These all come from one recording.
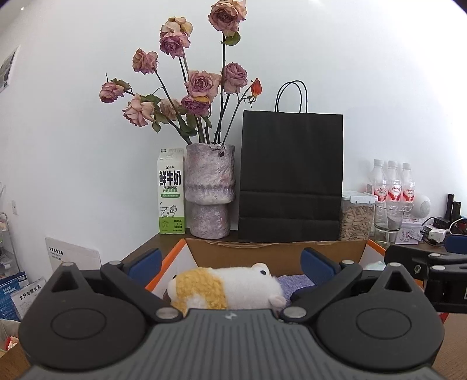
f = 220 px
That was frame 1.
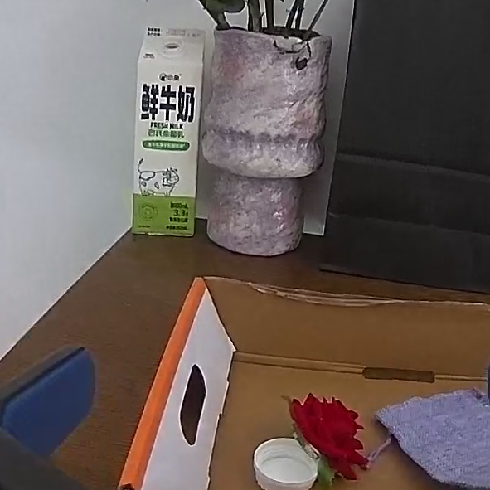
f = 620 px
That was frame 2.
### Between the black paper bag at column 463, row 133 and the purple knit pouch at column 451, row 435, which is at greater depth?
the black paper bag

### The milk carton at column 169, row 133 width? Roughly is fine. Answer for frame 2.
7cm

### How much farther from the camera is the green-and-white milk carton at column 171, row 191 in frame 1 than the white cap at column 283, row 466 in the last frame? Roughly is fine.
21cm

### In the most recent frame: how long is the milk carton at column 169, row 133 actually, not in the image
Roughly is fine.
24cm

